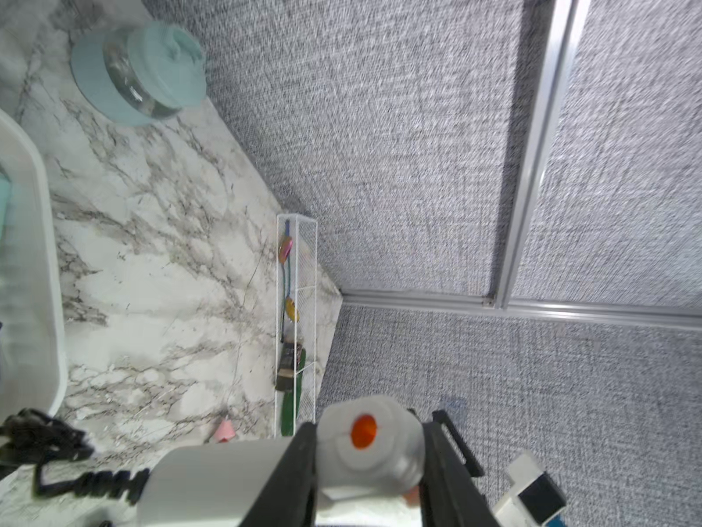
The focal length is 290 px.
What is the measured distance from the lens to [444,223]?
2.039ft

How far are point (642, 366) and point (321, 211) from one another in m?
0.803

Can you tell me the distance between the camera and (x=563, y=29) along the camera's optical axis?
0.290 meters

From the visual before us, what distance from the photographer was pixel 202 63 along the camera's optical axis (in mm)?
314

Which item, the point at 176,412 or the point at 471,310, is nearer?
the point at 176,412

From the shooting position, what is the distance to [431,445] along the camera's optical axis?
0.078m

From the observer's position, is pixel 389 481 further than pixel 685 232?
No

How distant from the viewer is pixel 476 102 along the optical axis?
1.346ft

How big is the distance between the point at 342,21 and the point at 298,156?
222mm

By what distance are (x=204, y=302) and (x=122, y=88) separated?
0.870ft

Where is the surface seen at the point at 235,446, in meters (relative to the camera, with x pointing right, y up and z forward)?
(-0.037, -0.056, 0.097)

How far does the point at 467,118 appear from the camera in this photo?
0.431m

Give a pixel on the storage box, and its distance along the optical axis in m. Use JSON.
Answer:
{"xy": [38, 229], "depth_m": 0.240}

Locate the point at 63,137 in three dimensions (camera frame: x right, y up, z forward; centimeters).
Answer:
(-27.8, 11.4, 30.1)

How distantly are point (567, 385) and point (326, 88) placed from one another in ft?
2.562

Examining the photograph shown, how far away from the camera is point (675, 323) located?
2.173 feet

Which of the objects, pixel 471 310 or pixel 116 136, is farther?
pixel 471 310

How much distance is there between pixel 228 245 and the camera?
493 mm

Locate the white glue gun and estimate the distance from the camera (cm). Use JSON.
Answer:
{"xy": [389, 460], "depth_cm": 7.2}
